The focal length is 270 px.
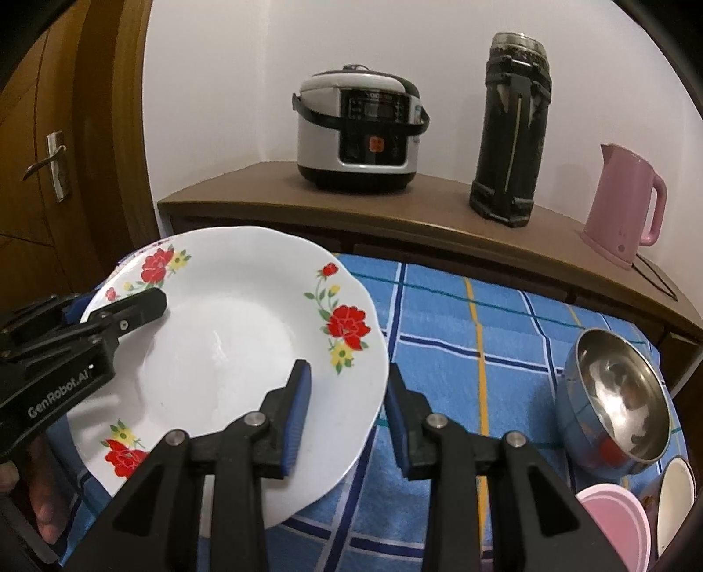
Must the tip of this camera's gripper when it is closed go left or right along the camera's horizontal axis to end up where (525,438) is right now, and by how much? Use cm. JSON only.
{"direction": "right", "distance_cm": 5.5}

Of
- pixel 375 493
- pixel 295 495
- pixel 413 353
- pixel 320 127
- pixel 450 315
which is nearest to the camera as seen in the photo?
pixel 295 495

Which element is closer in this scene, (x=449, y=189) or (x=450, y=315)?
(x=450, y=315)

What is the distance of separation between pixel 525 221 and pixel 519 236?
0.069 m

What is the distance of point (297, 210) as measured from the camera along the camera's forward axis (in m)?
0.339

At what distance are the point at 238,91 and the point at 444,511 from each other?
760 mm

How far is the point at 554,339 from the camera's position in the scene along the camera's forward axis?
211 mm

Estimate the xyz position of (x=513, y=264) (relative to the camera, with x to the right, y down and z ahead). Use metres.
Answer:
(0.220, -0.046, 0.292)

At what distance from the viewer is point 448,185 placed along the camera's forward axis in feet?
1.713

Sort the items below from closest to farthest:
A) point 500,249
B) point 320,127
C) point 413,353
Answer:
1. point 413,353
2. point 500,249
3. point 320,127

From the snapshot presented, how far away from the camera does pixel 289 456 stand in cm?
7.0

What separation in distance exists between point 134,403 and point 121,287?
0.073 m

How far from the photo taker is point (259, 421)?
74 millimetres

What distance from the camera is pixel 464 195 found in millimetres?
468

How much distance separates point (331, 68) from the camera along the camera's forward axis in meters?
0.496

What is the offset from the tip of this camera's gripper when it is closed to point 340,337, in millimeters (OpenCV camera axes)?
(-2, -19, 2)

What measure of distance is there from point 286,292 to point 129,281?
4.16 inches

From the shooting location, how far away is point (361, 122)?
1.011 feet

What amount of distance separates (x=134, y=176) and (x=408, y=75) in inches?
24.74

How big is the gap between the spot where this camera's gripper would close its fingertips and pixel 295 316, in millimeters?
44

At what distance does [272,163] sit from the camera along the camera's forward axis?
649 millimetres

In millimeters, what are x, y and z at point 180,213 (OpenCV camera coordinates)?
(-284, -152, 391)

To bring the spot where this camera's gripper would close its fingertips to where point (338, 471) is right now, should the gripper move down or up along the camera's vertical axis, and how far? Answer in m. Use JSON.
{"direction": "down", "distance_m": 0.024}

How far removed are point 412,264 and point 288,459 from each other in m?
0.301

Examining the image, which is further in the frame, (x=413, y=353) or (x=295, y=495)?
(x=413, y=353)

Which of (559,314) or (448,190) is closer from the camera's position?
(559,314)

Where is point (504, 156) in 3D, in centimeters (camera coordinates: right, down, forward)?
(22.5, -20.1, 28.6)
